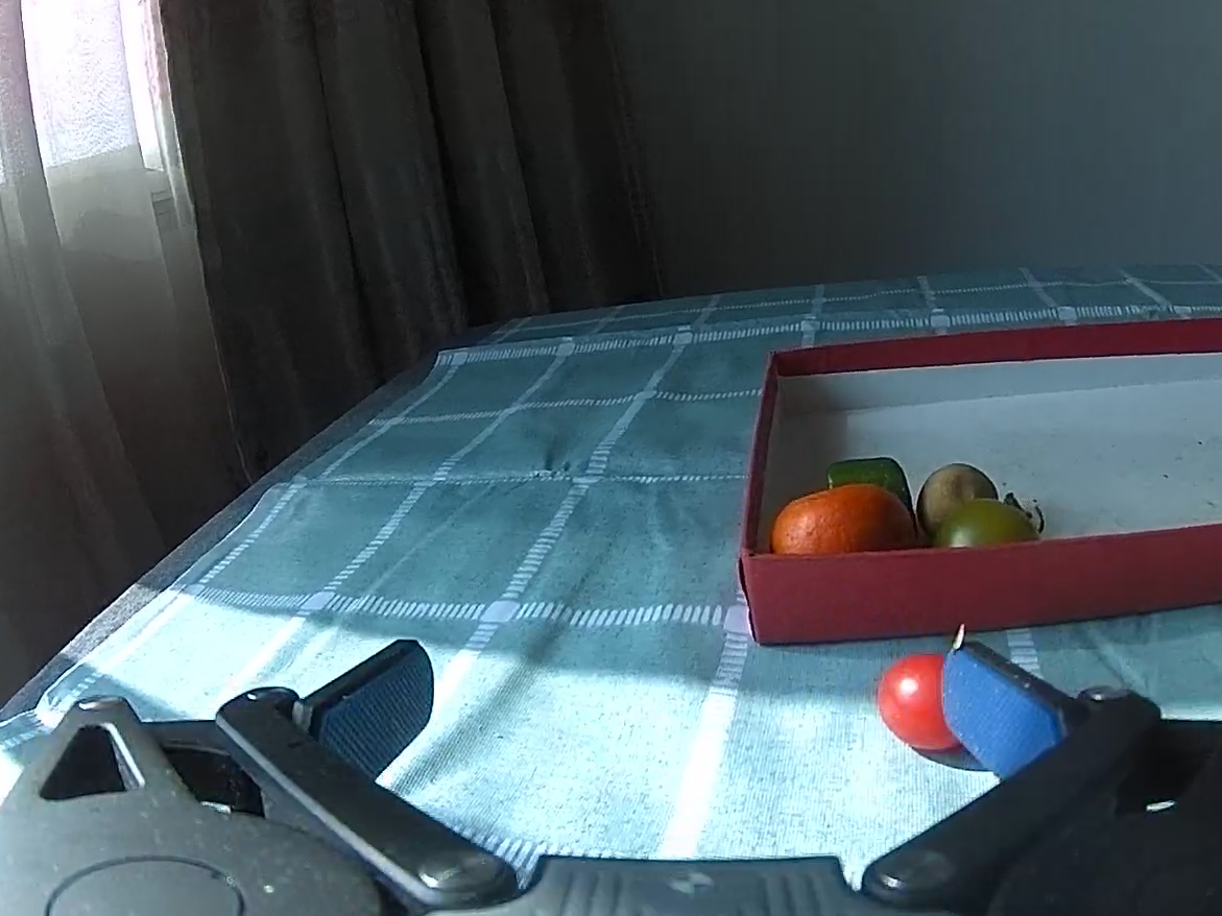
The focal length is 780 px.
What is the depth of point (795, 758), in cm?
19.7
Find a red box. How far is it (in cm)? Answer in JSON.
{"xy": [1135, 424], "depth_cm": 33.1}
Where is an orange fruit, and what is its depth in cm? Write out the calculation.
Location: (852, 517)
Endpoints: (774, 524), (909, 513)
Size in pixels = √((909 − 774)² + (524 − 513)²) = 135 px
Physical size ≈ 4.2 cm
Depth = focal length × physical size ÷ size in pixels = 780 × 4.2 ÷ 135 = 24.3 cm
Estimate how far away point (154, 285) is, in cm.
65.7
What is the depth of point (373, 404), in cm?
56.2
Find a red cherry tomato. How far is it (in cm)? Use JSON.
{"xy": [909, 692], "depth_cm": 18.7}
